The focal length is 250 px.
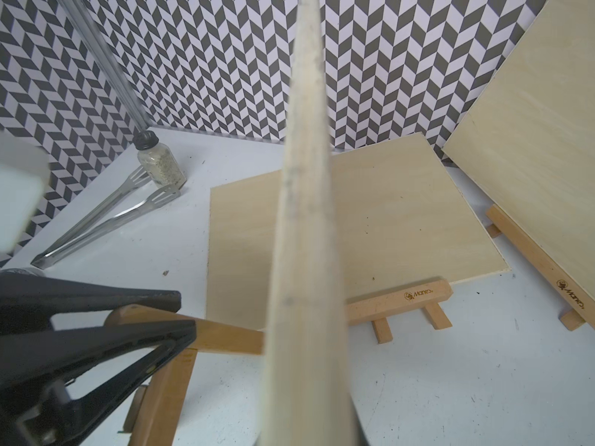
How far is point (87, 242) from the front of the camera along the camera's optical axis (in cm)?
47.4

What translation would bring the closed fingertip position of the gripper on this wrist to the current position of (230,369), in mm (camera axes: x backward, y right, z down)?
(-246, -95, 137)

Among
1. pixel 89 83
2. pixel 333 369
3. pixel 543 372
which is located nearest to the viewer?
pixel 333 369

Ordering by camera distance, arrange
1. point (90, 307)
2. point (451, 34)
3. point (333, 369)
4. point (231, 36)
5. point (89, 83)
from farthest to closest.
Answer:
point (89, 83) > point (231, 36) > point (451, 34) > point (90, 307) > point (333, 369)

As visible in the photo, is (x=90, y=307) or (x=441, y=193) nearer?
(x=90, y=307)

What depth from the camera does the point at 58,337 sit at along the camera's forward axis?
98mm

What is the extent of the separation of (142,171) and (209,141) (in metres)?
0.181

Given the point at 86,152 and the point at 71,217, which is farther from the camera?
the point at 86,152

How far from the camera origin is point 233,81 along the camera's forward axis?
0.582 m

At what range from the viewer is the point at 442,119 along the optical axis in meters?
0.512

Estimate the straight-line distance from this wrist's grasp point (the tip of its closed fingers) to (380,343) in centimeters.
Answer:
29.5

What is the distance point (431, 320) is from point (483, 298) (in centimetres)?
8.9

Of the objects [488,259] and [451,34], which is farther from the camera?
[451,34]

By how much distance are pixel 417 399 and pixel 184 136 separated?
731 millimetres

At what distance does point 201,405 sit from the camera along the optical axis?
316mm

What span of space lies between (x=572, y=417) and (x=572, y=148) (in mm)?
306

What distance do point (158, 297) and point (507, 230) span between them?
491 mm

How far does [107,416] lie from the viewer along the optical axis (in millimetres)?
113

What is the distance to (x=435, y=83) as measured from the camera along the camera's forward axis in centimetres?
47.2

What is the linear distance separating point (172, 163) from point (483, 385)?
2.044 ft

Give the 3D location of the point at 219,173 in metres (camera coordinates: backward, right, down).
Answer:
(-0.585, -0.186, -0.109)

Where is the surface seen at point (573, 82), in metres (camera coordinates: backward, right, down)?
(-0.339, 0.350, -0.168)

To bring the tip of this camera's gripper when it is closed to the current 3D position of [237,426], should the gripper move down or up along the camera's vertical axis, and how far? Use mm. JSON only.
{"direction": "down", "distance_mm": 183}

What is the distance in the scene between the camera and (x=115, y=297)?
129 mm

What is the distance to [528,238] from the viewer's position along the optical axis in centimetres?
38.7

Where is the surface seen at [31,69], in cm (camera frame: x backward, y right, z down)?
(-50.3, -55.9, -30.1)

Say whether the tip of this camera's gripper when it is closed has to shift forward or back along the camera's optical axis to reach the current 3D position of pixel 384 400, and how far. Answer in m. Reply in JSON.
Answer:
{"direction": "forward", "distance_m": 0.217}
